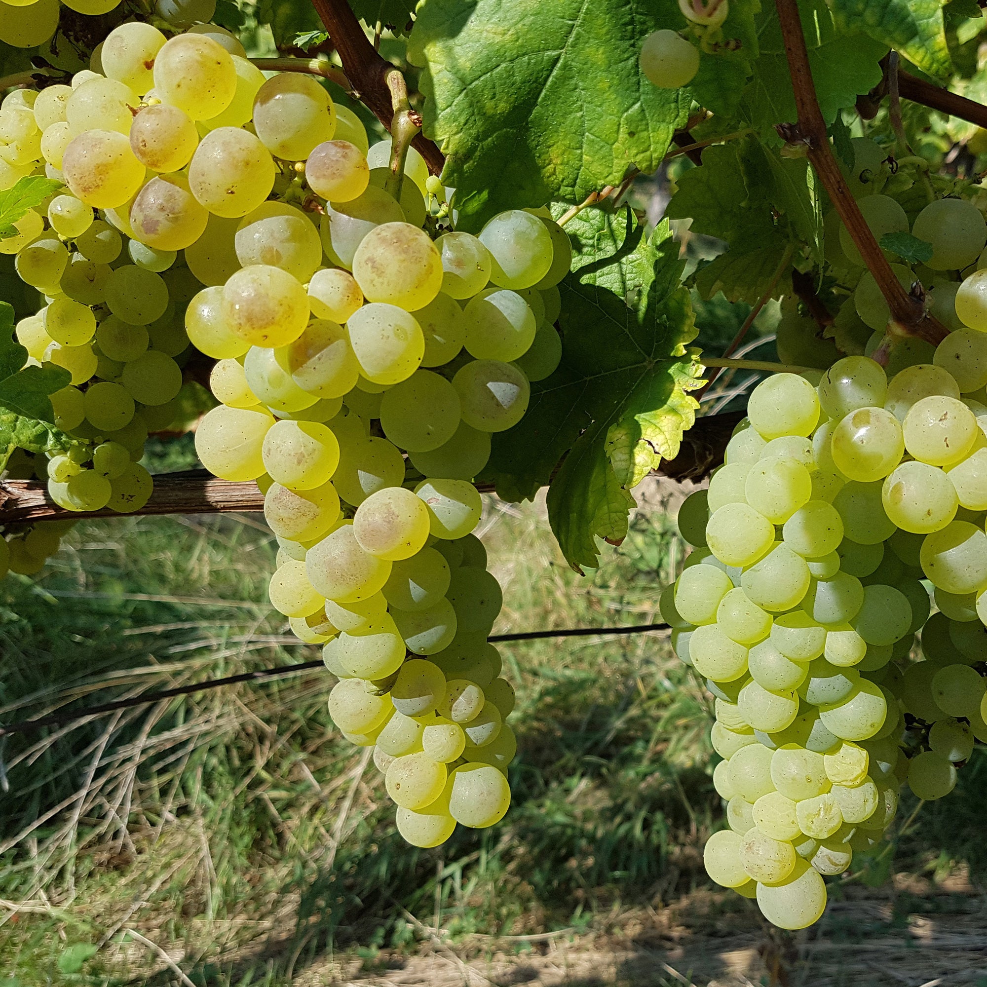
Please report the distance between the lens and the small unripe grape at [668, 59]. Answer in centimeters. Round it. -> ~27 cm.
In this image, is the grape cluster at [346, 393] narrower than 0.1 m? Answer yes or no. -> Yes.
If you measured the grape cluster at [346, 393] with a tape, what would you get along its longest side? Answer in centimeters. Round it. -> ~16 cm.
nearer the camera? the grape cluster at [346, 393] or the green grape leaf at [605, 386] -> The grape cluster.
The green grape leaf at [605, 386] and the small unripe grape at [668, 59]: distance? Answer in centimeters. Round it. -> ~9 cm.
